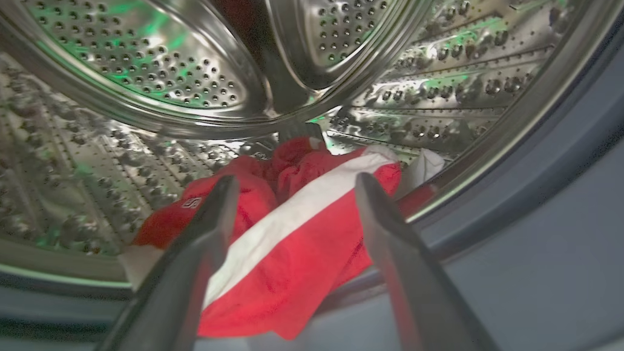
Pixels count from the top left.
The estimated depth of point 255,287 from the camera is 16.8 cm.
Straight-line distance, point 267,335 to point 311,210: 7.6 cm.
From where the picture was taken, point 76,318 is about 15.0 cm away.
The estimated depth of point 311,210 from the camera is 18.0 cm.
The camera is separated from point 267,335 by 17.4 cm.
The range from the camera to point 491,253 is 15.0 cm.
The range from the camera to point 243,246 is 16.7 cm.
